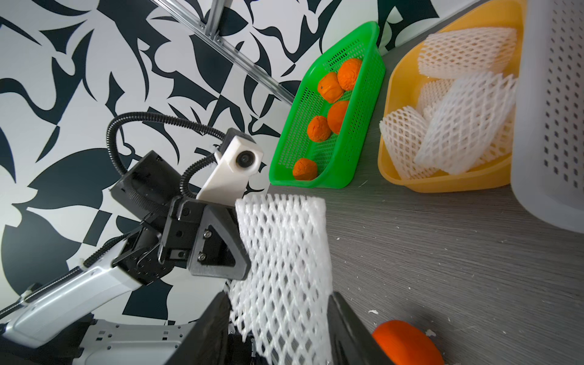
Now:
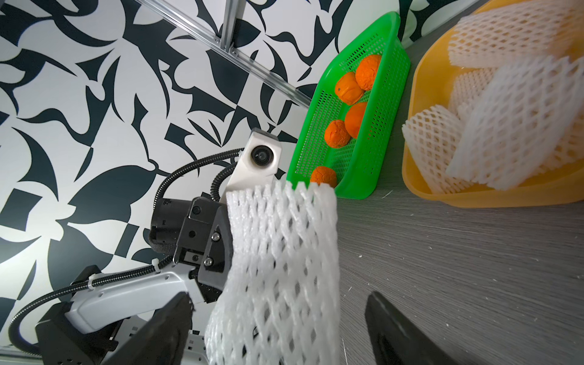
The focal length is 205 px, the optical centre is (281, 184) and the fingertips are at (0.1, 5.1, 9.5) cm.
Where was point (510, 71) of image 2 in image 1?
[463, 82]
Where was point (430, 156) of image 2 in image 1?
[401, 148]
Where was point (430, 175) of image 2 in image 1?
[401, 164]
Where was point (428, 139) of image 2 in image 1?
[400, 134]
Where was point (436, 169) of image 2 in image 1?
[406, 159]
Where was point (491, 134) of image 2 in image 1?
[448, 130]
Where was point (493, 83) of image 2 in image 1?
[451, 91]
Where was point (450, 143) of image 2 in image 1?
[417, 138]
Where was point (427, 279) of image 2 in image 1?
[394, 253]
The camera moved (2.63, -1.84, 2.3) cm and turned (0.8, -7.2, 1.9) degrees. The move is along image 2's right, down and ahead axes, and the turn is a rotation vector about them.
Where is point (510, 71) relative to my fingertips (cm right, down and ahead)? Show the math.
Match in image 1: (463, 82)
Lens distortion: small
Without the rotation = (463, 82) rotated by (-0.8, 7.2, -1.9) degrees = (509, 65)
Shift in y = 65 - 71 = -6 px, too small to triangulate
Depth by eye: about 17.0 cm
Right of the camera: about 19.1 cm
Down from the camera: about -8.7 cm
Offset = (right, down, depth) - fingertips = (19.1, -8.7, 17.0) - (0.1, 5.1, 9.5) = (19.0, -13.8, 7.5) cm
Between the fingers? no
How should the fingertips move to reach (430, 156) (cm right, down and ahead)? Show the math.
Match in image 1: (401, 148)
Lens distortion: small, but non-square pixels can throw off triangulation
Depth by eye: about 24.4 cm
Right of the camera: about 17.9 cm
Down from the camera: about -3.1 cm
Offset = (right, down, depth) - fingertips = (17.9, -3.1, 24.4) - (0.1, 5.1, 9.5) = (17.8, -8.2, 14.9) cm
Between the fingers? no
